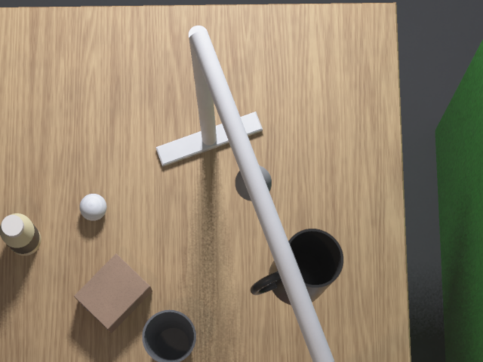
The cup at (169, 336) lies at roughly 6.2 ft from the camera.
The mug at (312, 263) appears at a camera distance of 5.2 ft.
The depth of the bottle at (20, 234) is 6.0 ft.
